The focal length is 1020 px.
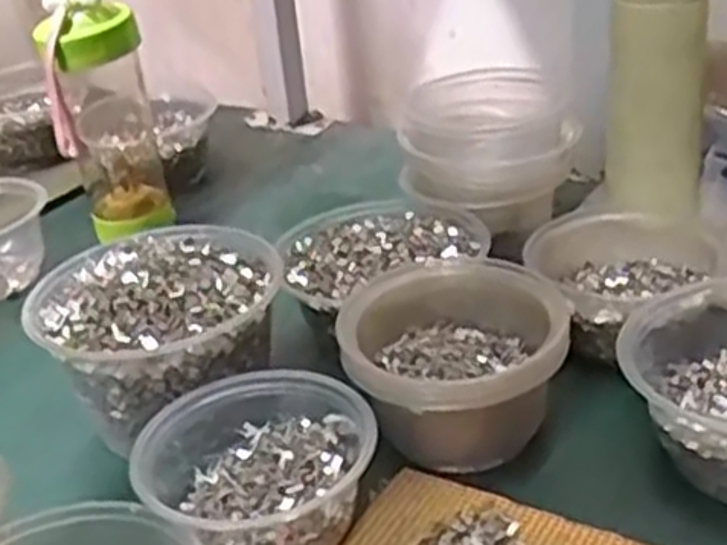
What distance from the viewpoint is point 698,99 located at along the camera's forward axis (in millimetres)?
679

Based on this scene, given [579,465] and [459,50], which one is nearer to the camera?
[579,465]

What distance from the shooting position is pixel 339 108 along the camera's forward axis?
3.438 feet

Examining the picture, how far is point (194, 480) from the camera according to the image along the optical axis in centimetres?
50.7

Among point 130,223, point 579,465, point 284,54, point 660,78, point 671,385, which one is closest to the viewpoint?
point 671,385

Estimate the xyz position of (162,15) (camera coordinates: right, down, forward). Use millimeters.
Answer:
(-233, -298, 1177)

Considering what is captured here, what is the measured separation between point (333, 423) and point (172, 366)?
0.293 ft

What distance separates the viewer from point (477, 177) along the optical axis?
669mm

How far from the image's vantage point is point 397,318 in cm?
57.9

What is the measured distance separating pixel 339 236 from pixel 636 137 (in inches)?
8.52

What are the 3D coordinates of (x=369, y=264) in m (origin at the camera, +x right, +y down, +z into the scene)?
(0.004, -0.005, 0.626)

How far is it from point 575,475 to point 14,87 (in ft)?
2.251

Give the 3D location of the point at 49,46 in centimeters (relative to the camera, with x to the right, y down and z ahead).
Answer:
(-22.3, -16.1, 72.0)

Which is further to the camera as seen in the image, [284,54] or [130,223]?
[284,54]

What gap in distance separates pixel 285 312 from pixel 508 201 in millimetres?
164

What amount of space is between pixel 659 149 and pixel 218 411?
34.3 centimetres

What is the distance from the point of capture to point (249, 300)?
56.1cm

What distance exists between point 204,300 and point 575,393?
220 mm

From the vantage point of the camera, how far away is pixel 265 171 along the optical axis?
0.919 metres

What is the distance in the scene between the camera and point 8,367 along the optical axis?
0.679 m

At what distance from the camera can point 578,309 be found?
1.882 ft

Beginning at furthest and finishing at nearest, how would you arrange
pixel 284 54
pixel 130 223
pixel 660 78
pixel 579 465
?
pixel 284 54
pixel 130 223
pixel 660 78
pixel 579 465

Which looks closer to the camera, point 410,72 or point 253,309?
point 253,309
